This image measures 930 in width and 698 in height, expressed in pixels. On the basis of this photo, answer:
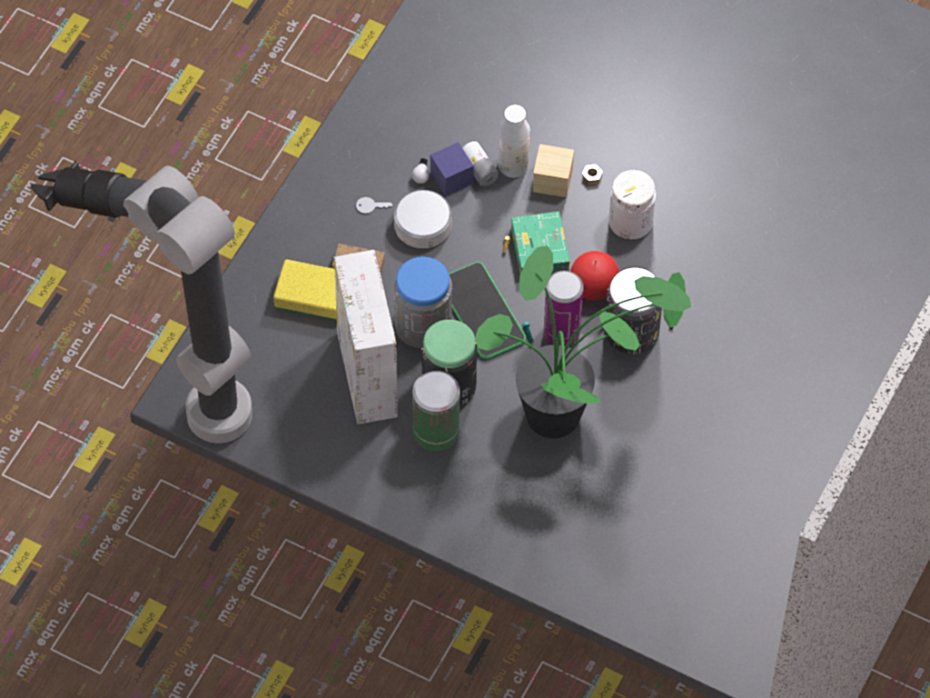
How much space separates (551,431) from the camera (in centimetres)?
514.9

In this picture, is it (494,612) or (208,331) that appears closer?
(208,331)

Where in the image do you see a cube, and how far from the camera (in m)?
[553, 171], 5.349 m

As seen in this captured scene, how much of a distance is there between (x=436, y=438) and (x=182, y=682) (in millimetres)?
854

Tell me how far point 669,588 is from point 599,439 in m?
0.256

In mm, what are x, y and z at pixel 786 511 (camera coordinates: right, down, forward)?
(454, 229, 5120)

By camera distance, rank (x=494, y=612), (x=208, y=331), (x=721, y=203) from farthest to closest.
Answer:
(x=494, y=612), (x=721, y=203), (x=208, y=331)

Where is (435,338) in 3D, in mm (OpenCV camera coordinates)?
(-42, -15, 5113)

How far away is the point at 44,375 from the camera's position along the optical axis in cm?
604.6

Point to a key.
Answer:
[370, 205]

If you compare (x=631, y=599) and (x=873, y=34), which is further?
(x=873, y=34)

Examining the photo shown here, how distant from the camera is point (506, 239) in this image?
5339 millimetres

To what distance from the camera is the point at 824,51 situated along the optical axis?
5.526 metres

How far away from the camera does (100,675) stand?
18.915 ft

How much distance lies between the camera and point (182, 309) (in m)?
6.114

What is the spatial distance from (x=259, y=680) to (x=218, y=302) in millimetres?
1047

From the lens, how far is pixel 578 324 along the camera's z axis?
5.219 m

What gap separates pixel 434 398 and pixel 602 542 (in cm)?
31.2

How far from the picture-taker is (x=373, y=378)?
200.20 inches
